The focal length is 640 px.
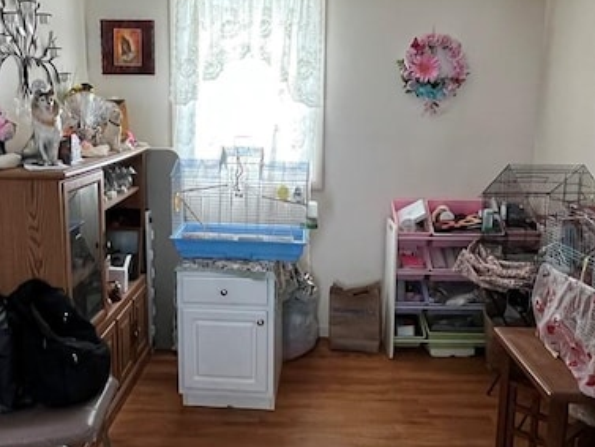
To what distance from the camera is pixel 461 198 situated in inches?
160

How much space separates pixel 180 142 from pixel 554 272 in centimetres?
232

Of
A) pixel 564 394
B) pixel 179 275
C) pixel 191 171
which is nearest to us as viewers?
pixel 564 394

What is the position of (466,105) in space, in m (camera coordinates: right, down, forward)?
(1.02, -0.72, 3.94)

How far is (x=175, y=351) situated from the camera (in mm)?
3855

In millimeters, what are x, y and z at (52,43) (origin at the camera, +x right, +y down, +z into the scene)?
(-1282, -942, 3275)

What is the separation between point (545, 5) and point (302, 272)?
84.4 inches

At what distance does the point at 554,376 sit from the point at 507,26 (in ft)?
7.82

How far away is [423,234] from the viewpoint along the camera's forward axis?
375 centimetres

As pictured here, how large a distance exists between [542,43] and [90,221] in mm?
2814

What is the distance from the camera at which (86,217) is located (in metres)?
2.80

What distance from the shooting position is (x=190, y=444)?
2850 millimetres

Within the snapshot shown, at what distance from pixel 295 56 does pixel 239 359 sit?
1814 millimetres

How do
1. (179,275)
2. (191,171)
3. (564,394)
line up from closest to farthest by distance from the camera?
(564,394)
(179,275)
(191,171)

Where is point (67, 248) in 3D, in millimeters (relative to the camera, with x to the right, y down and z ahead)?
(-897, 98, 2452)

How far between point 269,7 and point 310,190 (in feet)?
3.66

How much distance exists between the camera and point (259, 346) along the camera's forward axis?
3096 mm

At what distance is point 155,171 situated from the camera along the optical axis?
3722 mm

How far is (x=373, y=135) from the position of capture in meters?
3.96

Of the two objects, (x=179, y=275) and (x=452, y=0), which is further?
(x=452, y=0)

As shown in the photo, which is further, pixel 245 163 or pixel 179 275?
pixel 245 163

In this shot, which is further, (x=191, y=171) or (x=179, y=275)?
(x=191, y=171)

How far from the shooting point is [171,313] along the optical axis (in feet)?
12.7
